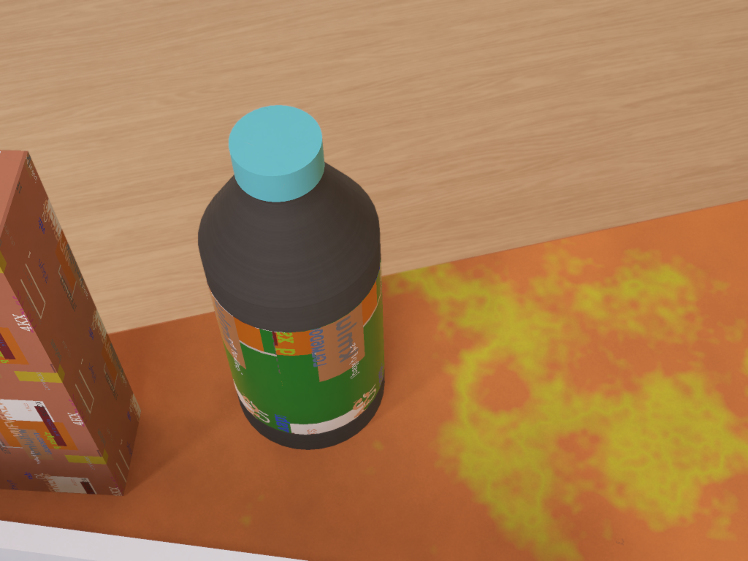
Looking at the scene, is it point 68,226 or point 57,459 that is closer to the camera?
point 57,459

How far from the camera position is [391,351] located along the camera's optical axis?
48.9 cm

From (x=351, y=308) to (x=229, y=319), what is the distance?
0.148ft

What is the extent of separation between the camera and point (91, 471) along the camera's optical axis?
1.423ft

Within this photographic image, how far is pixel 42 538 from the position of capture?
14.38 inches

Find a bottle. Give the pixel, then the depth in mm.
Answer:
(296, 283), 367 mm

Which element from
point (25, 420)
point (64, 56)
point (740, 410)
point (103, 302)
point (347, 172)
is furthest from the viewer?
point (64, 56)

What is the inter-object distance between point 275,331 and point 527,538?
14.0cm

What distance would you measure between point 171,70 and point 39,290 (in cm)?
118.0

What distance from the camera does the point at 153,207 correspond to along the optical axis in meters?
1.35

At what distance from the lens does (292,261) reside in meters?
0.36

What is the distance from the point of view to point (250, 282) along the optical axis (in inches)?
14.53

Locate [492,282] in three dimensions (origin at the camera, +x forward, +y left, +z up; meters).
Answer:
(0.509, -0.055, -0.001)

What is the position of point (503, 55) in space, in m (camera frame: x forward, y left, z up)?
(1.479, -0.176, 0.305)

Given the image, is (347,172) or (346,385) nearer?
(346,385)

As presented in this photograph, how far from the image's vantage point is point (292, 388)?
0.42 metres

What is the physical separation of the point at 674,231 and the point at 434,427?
0.514 ft

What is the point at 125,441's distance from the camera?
1.482 ft
